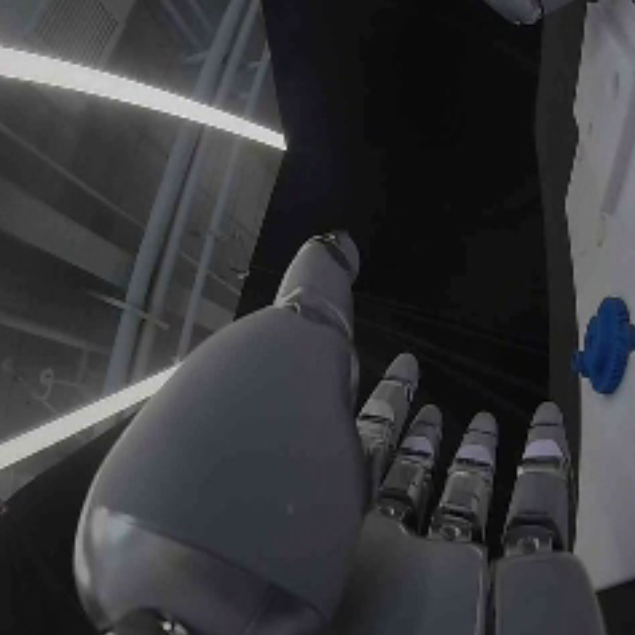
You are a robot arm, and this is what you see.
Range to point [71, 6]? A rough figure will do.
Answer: Roughly 6 ft
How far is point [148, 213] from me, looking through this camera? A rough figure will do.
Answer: Roughly 8 ft
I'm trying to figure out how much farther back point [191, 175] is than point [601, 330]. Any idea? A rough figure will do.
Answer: Roughly 7 ft
